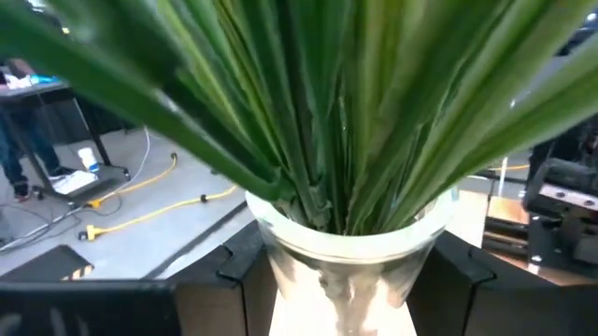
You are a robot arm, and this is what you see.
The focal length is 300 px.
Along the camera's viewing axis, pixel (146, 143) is 12.5 feet out.
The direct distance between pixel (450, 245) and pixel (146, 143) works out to 14.0 feet.
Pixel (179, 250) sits 6.5 feet from the camera.
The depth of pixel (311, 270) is 0.2 feet.
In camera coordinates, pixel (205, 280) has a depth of 0.2 feet.
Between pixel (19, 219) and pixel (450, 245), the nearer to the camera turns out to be pixel (450, 245).
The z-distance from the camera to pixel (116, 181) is 9.5 feet.
